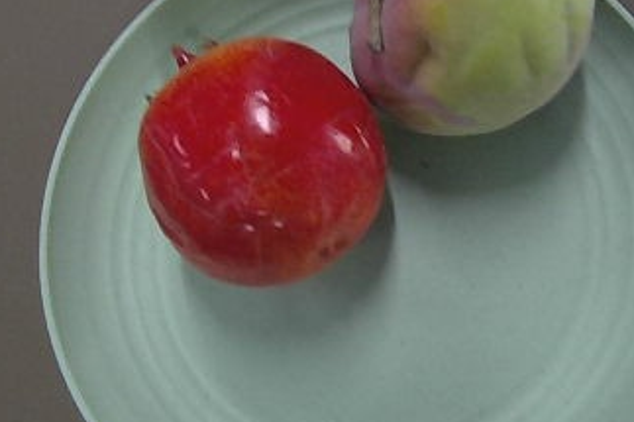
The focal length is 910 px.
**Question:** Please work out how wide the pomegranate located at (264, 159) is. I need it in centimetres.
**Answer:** 7.5 centimetres

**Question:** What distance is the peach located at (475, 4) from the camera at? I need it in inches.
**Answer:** 10.4 inches

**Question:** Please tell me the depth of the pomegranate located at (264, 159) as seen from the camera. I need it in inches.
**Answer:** 10.6 inches

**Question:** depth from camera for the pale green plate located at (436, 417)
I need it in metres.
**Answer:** 0.314 metres

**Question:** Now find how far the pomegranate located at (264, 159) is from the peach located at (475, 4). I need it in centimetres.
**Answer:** 7.7 centimetres

